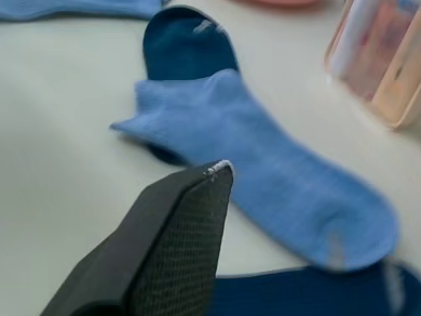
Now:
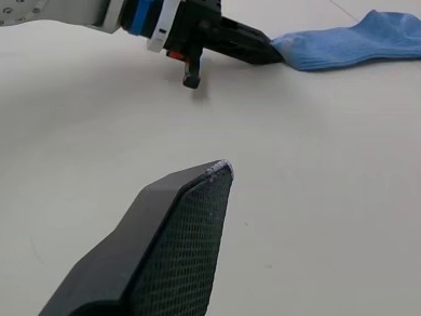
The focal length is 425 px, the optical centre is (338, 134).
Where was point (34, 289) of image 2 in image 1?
out of view
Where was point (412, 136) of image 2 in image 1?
[86, 104]
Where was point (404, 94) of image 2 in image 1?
[94, 56]
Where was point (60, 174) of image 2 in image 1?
out of view
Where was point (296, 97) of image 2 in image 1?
out of view
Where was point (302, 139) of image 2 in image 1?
out of view
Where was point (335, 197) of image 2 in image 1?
out of view
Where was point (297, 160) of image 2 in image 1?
out of view
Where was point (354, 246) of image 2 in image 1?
out of view
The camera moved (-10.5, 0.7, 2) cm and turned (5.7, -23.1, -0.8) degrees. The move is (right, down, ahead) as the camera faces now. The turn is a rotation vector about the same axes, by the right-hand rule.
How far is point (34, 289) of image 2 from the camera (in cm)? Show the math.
Same point in image 1: out of view, so can't triangulate
Estimated depth ≈ 21.1 cm
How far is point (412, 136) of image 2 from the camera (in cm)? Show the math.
Same point in image 1: (86, 104)
Lens distortion: small
With the camera's turn undone = (86, 104) rotated by (-5.7, 23.1, 0.8) degrees = (282, 146)
Parallax in x = 282 - 412 = -130 px
Pixels from centre = 282 - 338 = -56 px
Depth = (focal length · move right - pixels from centre · move ahead) / parallax = (425 · (-10.5) - (-56) · 2) / (-130) = (-4462.5 - (-112)) / (-130) = -4350.5 / (-130) = 33.5 cm
